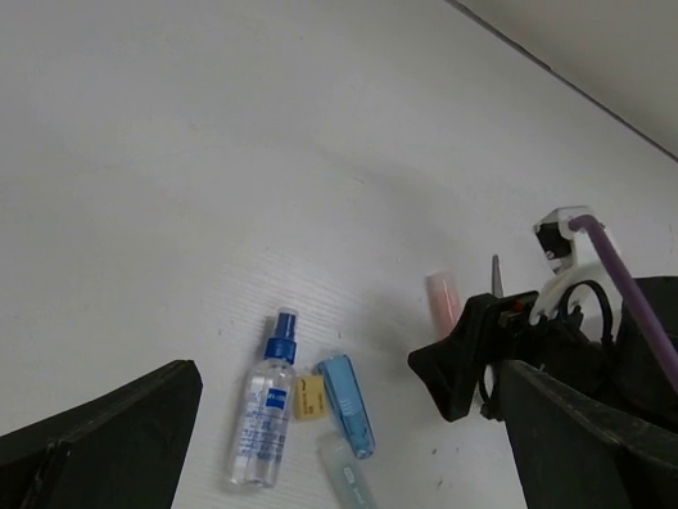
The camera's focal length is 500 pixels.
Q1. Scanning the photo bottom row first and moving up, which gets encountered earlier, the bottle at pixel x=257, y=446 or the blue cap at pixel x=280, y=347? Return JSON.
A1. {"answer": "the bottle"}

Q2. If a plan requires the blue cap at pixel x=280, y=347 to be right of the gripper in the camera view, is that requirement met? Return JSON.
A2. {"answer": "no"}

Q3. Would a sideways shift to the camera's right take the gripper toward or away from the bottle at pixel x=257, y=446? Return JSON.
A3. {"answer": "away from"}

